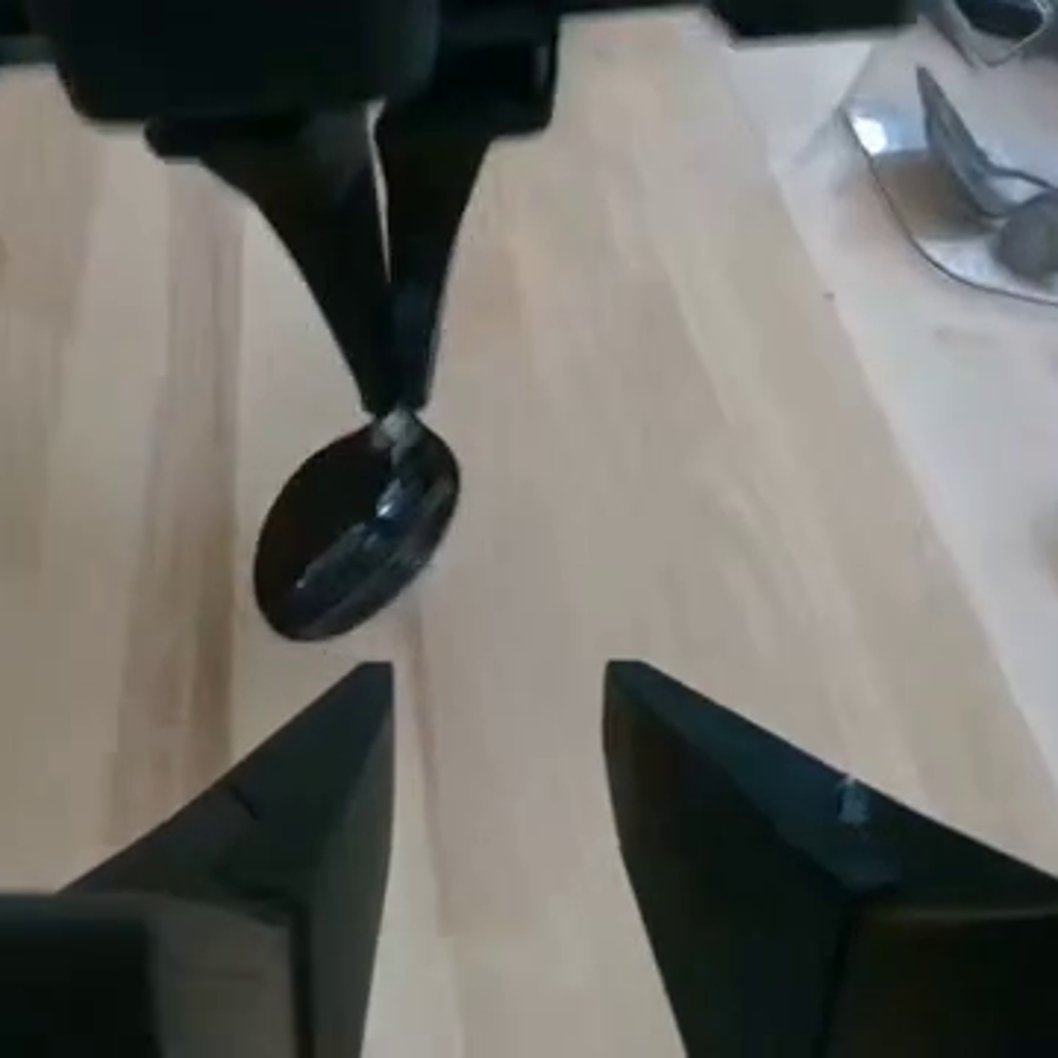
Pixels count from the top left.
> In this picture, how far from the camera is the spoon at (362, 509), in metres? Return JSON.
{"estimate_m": 0.191}
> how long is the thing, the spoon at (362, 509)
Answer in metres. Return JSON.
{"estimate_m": 0.053}
